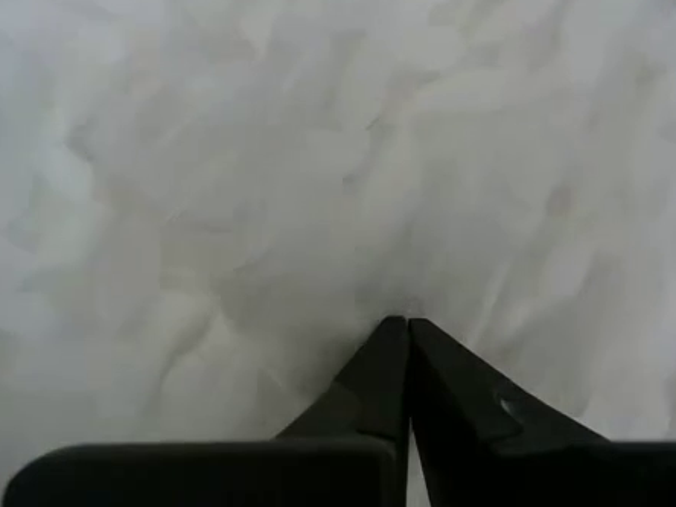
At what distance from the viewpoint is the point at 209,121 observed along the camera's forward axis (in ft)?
0.370

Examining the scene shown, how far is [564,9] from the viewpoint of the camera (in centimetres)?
12.1

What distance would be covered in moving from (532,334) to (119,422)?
95 mm

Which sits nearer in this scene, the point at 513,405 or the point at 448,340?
the point at 513,405

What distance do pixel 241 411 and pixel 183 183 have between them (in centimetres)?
5.2

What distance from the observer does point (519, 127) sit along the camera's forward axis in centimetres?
11.8

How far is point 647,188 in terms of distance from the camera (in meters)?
0.123

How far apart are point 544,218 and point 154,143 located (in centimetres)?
9.2

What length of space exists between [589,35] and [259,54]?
3.25 inches

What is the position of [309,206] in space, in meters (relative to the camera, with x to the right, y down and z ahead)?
(-0.006, -0.011, 0.112)

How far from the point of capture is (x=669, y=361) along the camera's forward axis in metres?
0.120

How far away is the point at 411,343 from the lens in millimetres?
92

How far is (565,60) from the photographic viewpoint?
0.396ft

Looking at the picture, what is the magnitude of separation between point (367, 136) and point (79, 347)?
78 mm

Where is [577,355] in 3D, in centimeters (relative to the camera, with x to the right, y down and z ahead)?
(5.9, 2.5, 11.7)

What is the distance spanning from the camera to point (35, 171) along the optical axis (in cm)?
11.0

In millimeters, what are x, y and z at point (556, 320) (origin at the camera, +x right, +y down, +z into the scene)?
(53, 16, 117)

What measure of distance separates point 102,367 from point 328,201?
0.060 m

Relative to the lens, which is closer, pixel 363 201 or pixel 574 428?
pixel 574 428

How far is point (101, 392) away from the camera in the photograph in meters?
0.106

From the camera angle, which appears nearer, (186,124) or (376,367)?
(376,367)
